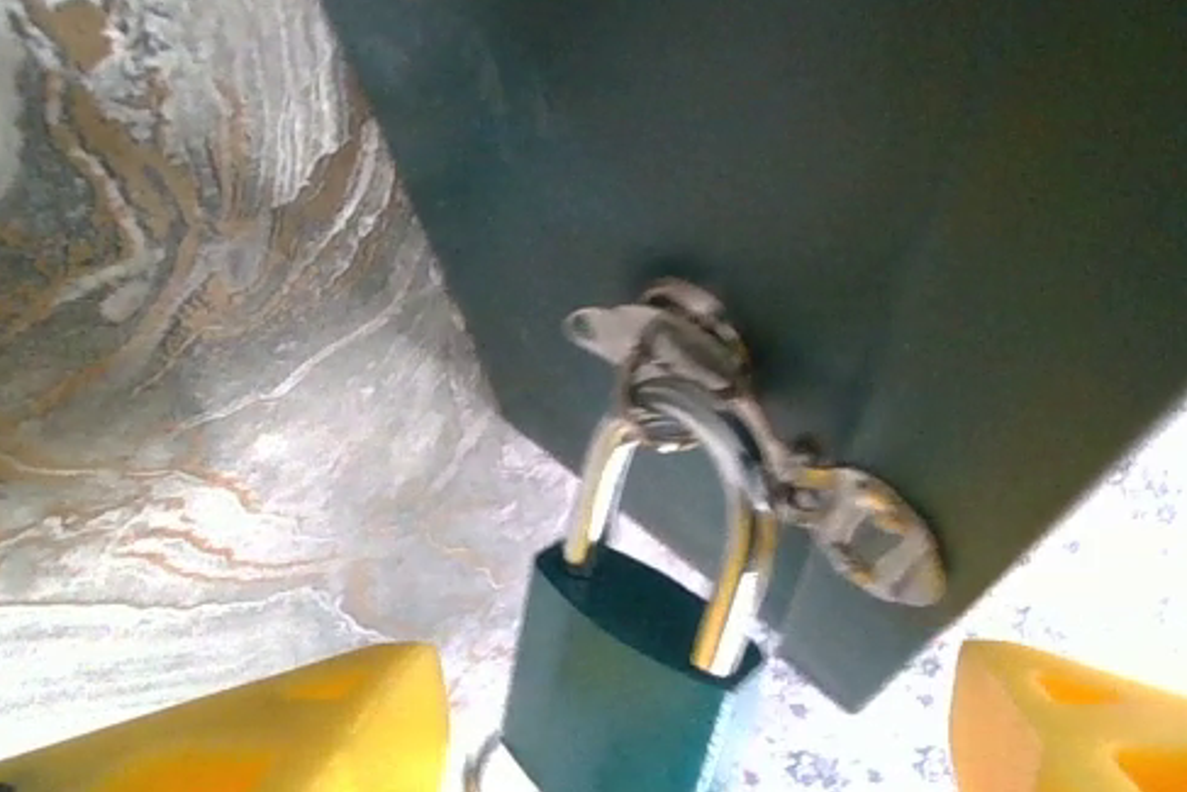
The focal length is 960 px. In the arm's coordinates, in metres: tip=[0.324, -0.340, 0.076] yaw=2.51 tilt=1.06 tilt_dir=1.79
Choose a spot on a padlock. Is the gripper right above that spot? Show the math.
Padlock: at (630, 688)
Spot straight below the gripper: (683, 685)
Error right in the picture ≈ -0.003 m
Error up in the picture ≈ 0.000 m
Picture right, in the arm's axes = (cos(yaw), sin(yaw)) = (cos(2.51), sin(2.51)) = (-0.807, 0.590)
Picture up, in the arm's axes = (-sin(yaw), cos(yaw)) = (-0.590, -0.807)
Move = error right × picture right + error up × picture up = -0.003 × (-0.807, 0.590) + 0.000 × (-0.590, -0.807) = (0.002, -0.002) m
Goal = tip + move = (0.324, -0.340) + (0.002, -0.002) = (0.326, -0.342) m
Length of the move = √(0.002² + (-0.002)²) = 0.003 m
Lined up (within 0.02 m)? 0.003 < 0.02, so yes
